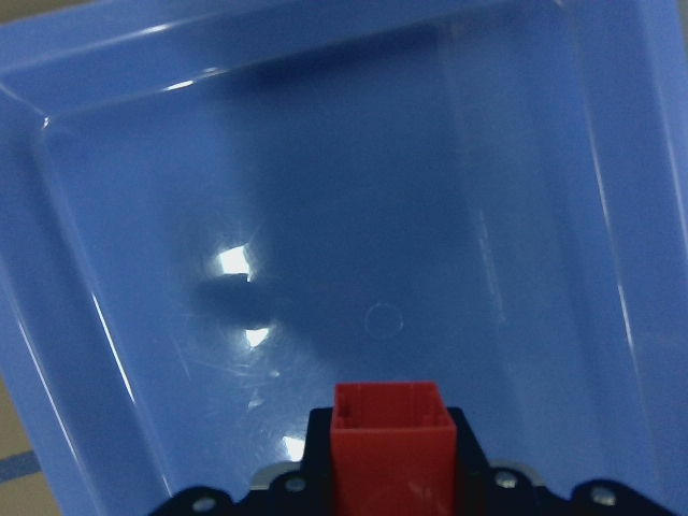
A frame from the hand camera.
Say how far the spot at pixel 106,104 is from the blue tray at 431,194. 12 cm.
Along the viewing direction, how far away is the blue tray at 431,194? 20 cm.
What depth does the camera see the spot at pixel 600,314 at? 21 cm.
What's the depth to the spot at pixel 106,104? 17 cm.
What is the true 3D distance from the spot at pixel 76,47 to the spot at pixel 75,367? 11 cm.
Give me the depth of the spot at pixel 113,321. 19 cm.
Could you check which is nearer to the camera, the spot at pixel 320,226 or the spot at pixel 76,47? The spot at pixel 76,47.
